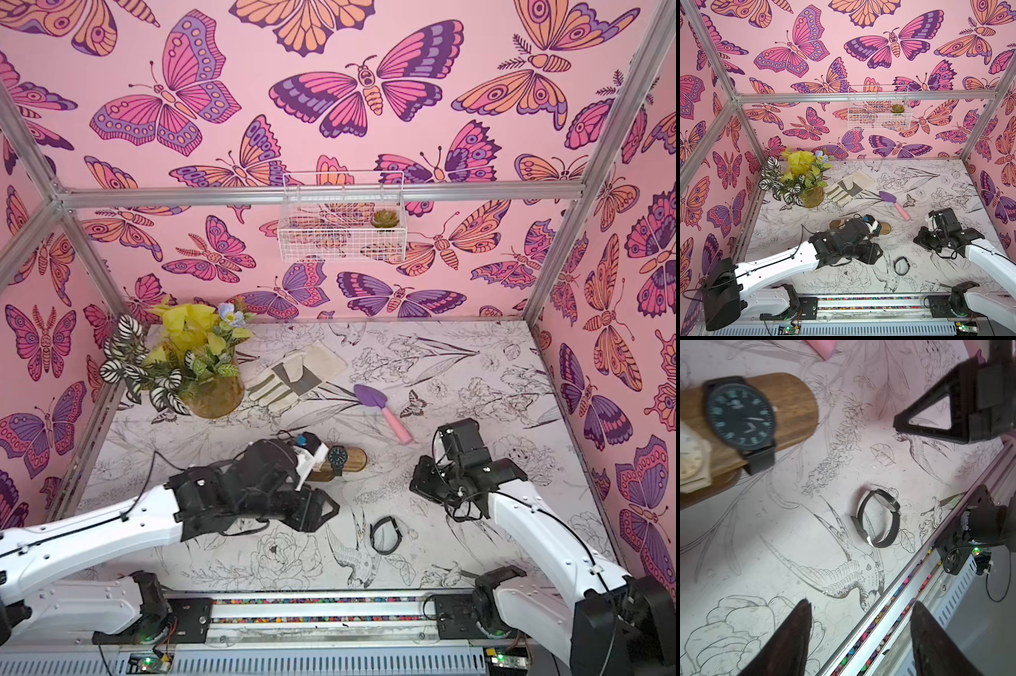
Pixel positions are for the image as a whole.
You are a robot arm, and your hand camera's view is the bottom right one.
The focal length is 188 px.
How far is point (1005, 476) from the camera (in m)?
0.485
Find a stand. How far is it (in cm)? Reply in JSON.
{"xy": [788, 407], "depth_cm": 14.5}
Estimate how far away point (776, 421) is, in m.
0.139
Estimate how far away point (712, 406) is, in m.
0.114
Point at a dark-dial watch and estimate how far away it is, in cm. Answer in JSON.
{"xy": [740, 419], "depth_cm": 12.3}
